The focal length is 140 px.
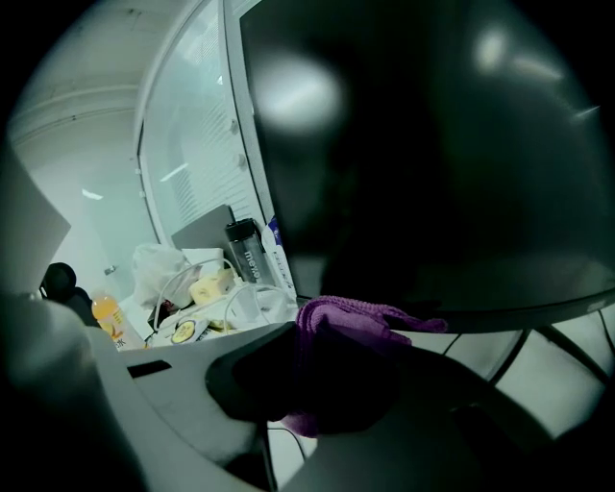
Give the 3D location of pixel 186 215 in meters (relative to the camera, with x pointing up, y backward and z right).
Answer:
(0.139, -0.540, -0.547)

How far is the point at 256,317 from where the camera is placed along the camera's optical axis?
253 mm

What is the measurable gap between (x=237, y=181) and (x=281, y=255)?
0.221 meters

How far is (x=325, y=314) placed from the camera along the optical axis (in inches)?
4.30

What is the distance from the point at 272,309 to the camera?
26.6cm

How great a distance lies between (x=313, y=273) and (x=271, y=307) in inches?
8.13

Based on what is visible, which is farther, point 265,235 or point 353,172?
point 265,235

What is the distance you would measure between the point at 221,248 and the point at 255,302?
0.829 ft

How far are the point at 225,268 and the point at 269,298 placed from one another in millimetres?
202

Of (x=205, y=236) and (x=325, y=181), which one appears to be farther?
(x=205, y=236)

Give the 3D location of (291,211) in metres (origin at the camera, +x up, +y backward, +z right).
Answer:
(0.024, -0.099, -0.011)

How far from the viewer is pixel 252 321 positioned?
24.6cm

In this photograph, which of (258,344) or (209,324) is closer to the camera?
(258,344)

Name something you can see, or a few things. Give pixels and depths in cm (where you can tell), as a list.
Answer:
- dark drink bottle (249, 253): 31.8 cm
- purple cloth (345, 316)
- black monitor (433, 155)

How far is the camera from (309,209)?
9.1 centimetres

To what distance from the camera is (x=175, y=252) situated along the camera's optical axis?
38.8 centimetres

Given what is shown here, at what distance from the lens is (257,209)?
319mm

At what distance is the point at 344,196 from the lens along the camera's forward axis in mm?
77
